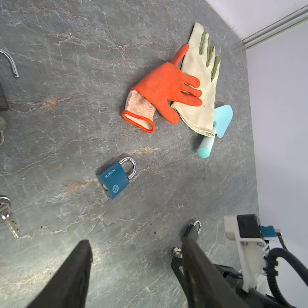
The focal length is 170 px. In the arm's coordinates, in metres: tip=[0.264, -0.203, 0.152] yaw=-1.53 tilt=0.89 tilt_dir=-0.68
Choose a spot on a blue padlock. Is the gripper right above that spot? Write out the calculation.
Blue padlock: pixel (116, 177)
Going straight down, the gripper lands at: (55, 214)
Offset right in the picture ≈ 0.072 m
Offset up in the picture ≈ 0.041 m
Picture right, in the arm's axes = (cos(yaw), sin(yaw)) = (cos(-1.53), sin(-1.53)) = (0.041, -0.999)
Picture up, in the arm's axes = (-sin(yaw), cos(yaw)) = (0.999, 0.041)
Move = offset right · picture right + offset up · picture up = 0.072 · (0.041, -0.999) + 0.041 · (0.999, 0.041) = (0.044, -0.070) m
Goal = tip + move = (0.264, -0.203) + (0.044, -0.070) = (0.308, -0.273) m
Distance to move = √(0.044² + (-0.070)²) = 0.083 m
Lined up (within 0.02 m)? 0.083 ≥ 0.02, so no
